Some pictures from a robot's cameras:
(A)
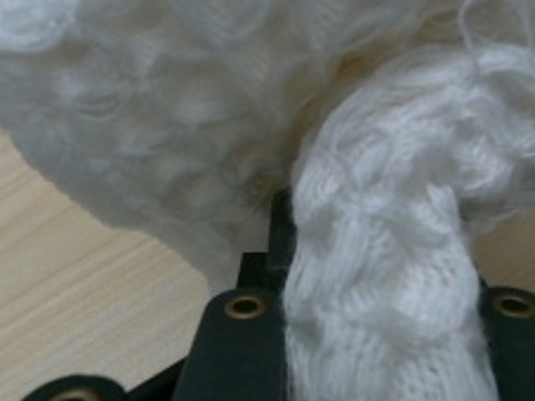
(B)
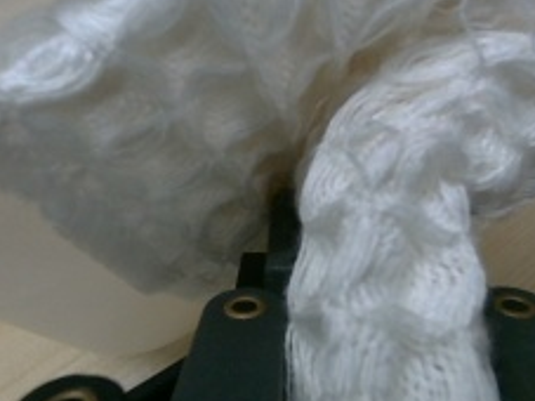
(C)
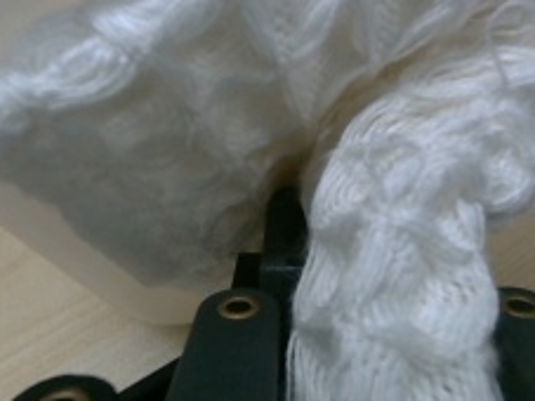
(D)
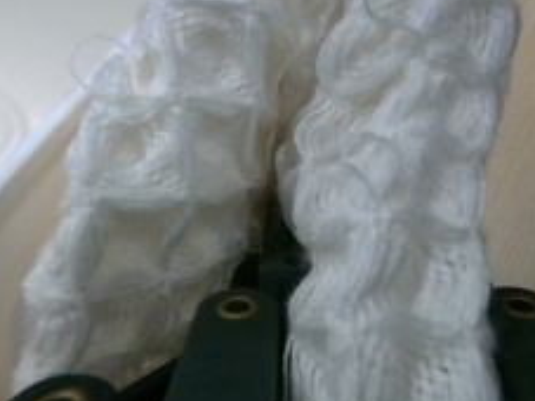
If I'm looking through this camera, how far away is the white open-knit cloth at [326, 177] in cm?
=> 7.5 centimetres
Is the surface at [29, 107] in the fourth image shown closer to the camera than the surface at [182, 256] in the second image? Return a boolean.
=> false
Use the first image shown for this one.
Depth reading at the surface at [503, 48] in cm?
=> 7.9 centimetres
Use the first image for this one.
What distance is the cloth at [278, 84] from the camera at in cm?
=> 8.4 centimetres
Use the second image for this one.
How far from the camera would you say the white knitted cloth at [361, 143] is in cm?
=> 7.8 centimetres
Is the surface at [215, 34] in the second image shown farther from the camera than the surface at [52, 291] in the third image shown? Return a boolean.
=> false
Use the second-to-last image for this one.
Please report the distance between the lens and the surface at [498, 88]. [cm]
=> 8.0 centimetres
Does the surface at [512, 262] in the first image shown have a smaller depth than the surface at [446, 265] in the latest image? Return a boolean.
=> false
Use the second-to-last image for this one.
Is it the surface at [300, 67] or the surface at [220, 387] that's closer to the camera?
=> the surface at [220, 387]
